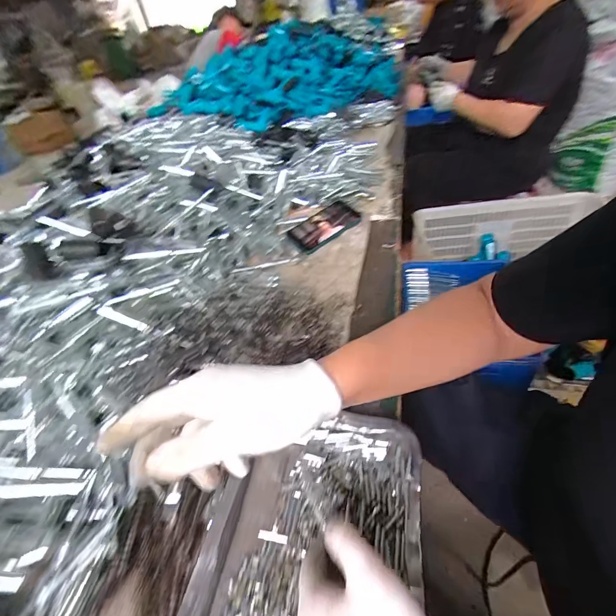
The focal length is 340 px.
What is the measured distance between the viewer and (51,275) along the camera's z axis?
0.48 meters

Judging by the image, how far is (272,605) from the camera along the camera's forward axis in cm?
27.7

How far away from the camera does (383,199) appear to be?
2.560ft

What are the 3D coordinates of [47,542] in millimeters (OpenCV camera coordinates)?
(-251, 227, 324)

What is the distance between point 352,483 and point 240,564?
0.12 meters

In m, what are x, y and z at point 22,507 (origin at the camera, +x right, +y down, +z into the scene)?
(-0.302, 0.212, 0.355)

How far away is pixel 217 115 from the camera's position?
117.7cm

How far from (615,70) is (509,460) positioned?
162.1 cm

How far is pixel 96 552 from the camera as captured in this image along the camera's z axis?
302 millimetres

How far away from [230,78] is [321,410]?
4.804 feet

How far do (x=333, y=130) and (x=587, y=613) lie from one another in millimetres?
1270

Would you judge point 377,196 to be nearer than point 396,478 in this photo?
No

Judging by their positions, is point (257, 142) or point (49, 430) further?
point (257, 142)

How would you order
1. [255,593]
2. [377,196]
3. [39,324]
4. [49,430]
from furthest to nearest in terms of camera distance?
1. [377,196]
2. [39,324]
3. [49,430]
4. [255,593]

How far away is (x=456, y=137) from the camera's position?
116.3 cm

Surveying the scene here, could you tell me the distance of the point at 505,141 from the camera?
113.1 centimetres

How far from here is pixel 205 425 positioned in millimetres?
221

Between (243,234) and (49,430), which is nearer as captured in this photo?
(49,430)

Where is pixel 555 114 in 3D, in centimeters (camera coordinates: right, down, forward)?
(80.5, -62.9, 109.1)

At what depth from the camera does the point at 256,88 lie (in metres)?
1.25

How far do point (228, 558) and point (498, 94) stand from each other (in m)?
1.40

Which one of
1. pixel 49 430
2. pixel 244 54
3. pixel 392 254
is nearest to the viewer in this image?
pixel 49 430

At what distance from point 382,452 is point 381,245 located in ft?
1.36
